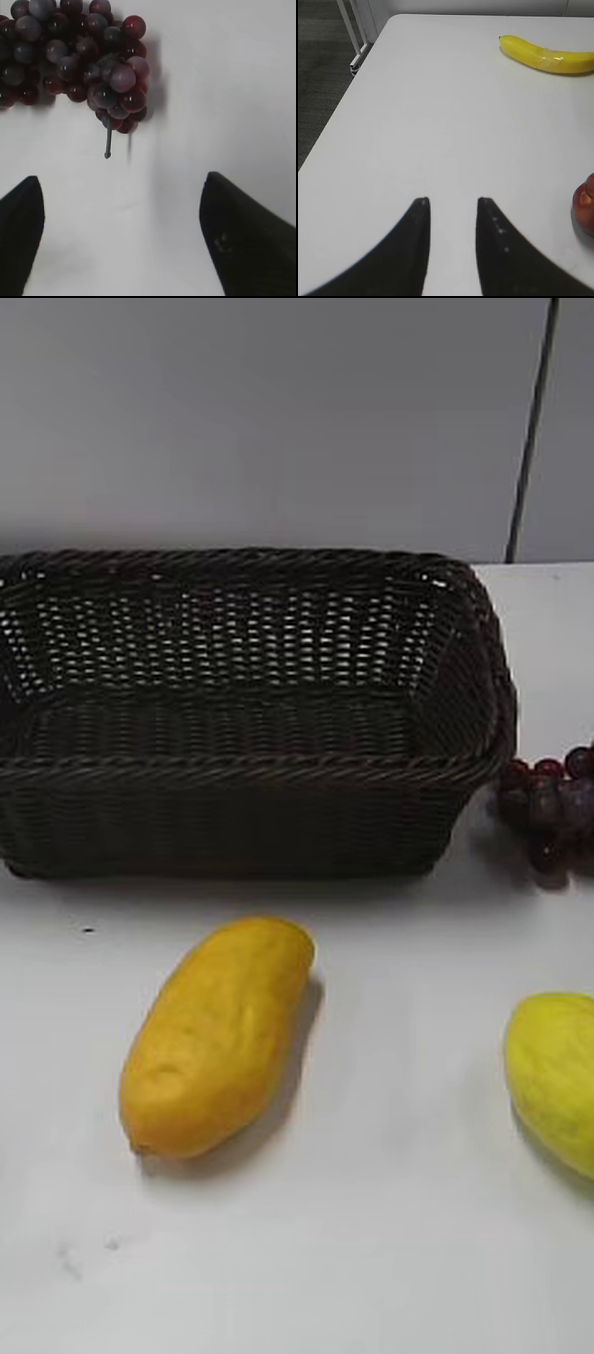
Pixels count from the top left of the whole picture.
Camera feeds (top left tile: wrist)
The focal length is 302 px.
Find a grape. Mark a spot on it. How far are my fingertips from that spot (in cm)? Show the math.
Where the fingertips would meet: pixel (123, 200), depth ≈ 12.1 cm
Grape: pixel (54, 58), depth ≈ 22.9 cm
Forward = object depth − fingertip depth = 22.9 − 12.1 = 10.8 cm
Right of the fingertips ≈ -5.3 cm
Down from the fingertips ≈ -8.4 cm
Straight-line distance = √(forward² + right² + down²) = √(10.8² + (-5.3)² + (-8.4)²) = 14.7 cm
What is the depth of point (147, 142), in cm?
27.4
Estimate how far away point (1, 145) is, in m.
0.284
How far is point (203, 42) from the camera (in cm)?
26.8
